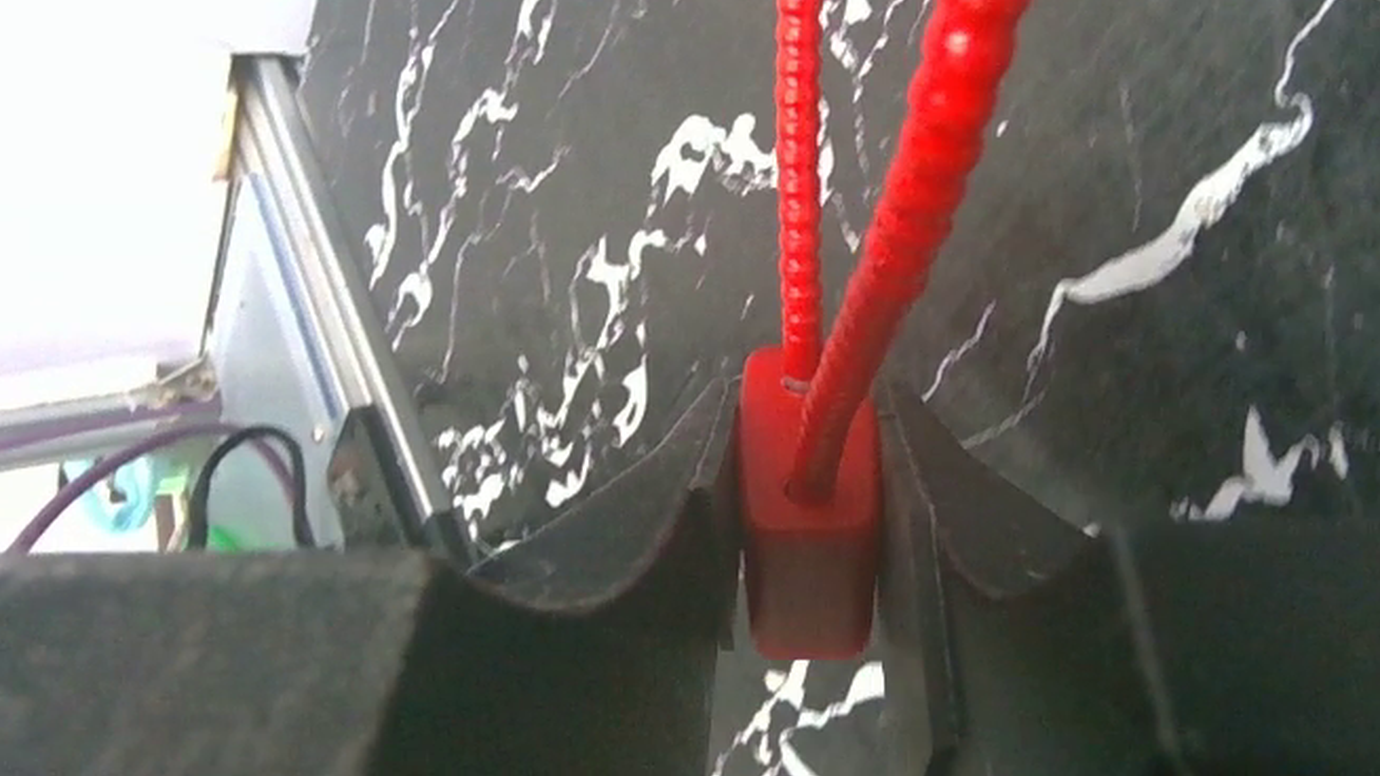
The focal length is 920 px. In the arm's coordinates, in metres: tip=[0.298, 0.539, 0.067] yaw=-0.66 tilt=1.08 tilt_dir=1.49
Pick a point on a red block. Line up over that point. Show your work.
Red block: pixel (807, 540)
Going straight down, the gripper lands at: (964, 371)
Error right in the image ≈ 0.027 m (measured parallel to the ground, though from here the point appears left of the landing spot)
Error up in the image ≈ -0.011 m
Image right, in the arm's axes = (cos(yaw), sin(yaw)) = (cos(-0.66), sin(-0.66)) = (0.790, -0.613)
Image up, in the arm's axes = (-sin(yaw), cos(yaw)) = (0.613, 0.790)
Move = error right · image right + error up · image up = 0.027 · (0.790, -0.613) + (-0.011) · (0.613, 0.790) = (0.015, -0.025) m
New position = tip + move = (0.298, 0.539) + (0.015, -0.025) = (0.313, 0.514) m
Length of the move = √(0.015² + (-0.025)²) = 0.029 m
Already lined up (within 0.02 m)? 0.029 ≥ 0.02, so no
